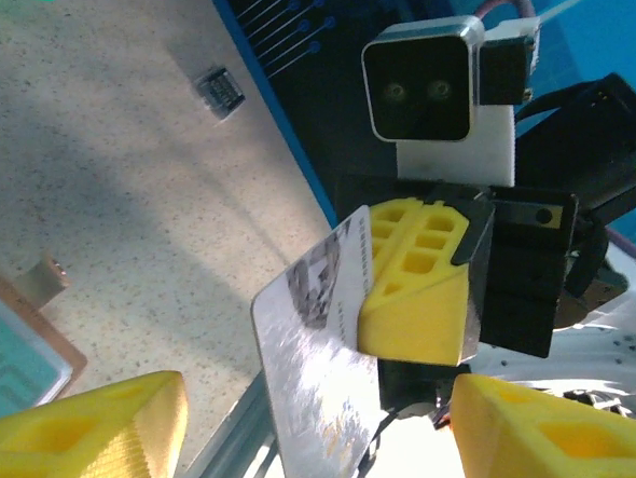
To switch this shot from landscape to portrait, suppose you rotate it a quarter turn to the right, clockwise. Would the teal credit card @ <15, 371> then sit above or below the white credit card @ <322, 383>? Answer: Above
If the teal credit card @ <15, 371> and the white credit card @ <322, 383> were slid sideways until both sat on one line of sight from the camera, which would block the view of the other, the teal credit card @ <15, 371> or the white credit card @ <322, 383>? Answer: The white credit card
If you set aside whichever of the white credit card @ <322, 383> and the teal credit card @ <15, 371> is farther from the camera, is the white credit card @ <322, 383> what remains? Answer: Yes
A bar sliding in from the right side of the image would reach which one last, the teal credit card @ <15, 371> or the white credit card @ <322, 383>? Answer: The teal credit card
